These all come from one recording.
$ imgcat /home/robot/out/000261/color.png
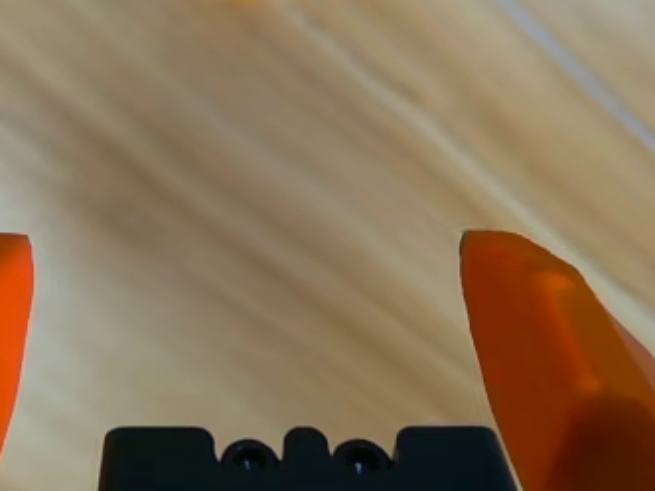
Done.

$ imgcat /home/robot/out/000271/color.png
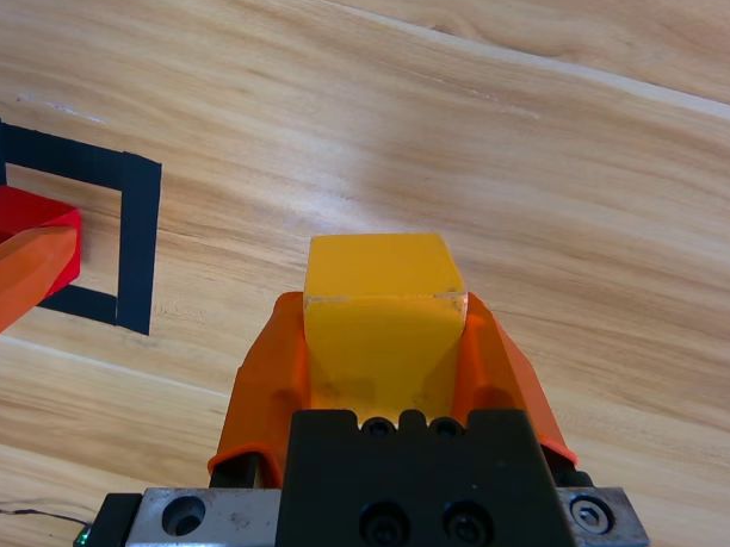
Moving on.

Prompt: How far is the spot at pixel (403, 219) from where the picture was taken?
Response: 231 millimetres

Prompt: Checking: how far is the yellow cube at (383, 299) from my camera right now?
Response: 113 millimetres

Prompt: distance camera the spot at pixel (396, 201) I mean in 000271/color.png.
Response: 228 millimetres

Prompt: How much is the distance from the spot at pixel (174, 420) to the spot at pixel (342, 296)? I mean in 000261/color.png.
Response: 96 millimetres

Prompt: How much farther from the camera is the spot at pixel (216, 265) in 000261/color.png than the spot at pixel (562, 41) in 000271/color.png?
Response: 148 millimetres

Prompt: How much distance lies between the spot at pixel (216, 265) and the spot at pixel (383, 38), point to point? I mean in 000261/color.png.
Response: 127 millimetres

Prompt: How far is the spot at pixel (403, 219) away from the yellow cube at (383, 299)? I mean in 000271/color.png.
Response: 123 millimetres

